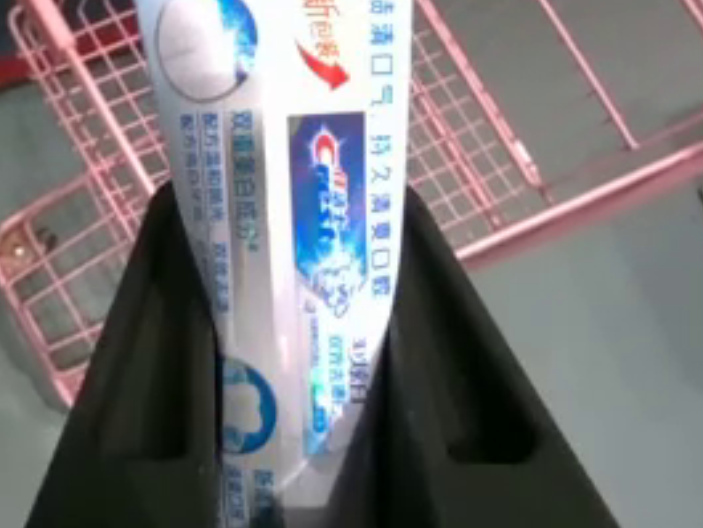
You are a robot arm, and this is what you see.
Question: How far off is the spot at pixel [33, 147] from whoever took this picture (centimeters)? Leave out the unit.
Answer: 121

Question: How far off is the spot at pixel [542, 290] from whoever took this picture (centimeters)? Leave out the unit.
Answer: 152

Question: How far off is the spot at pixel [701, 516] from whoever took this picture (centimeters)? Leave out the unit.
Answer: 159

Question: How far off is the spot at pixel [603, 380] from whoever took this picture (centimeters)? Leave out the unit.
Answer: 155

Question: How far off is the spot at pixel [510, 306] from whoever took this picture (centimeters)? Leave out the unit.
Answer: 148

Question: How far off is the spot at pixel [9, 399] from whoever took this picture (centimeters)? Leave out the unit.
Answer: 115

